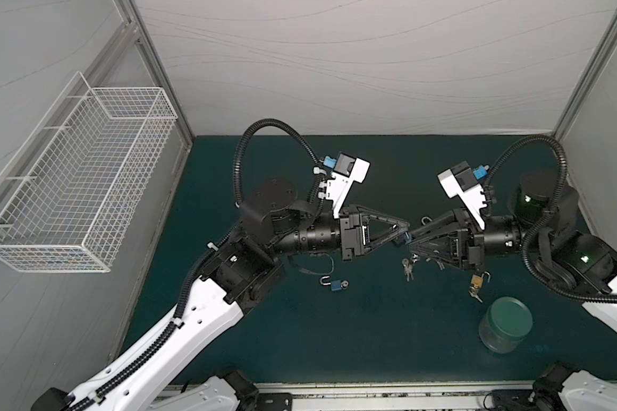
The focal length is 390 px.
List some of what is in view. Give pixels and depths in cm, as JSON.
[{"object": "green lidded jar", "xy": [507, 321], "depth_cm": 76.7}, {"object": "brass padlock with keys", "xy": [476, 283], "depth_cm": 92.6}, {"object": "aluminium base rail", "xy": [405, 408], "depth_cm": 77.1}, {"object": "white wire basket", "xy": [69, 198], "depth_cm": 69.7}, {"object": "blue padlock", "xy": [336, 285], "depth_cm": 91.7}]
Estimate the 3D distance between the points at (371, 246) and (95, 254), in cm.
40.4
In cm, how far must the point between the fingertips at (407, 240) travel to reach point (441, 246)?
5.6
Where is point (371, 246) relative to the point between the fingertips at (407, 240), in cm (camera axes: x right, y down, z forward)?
-5.5, 0.2, -3.6
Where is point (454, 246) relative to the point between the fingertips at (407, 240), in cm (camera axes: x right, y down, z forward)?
6.4, 0.3, -2.9
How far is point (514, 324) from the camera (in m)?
0.766
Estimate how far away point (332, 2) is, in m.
0.914
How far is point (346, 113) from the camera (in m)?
1.172
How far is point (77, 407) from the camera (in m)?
0.391
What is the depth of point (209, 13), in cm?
94.2
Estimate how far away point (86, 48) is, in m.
0.797
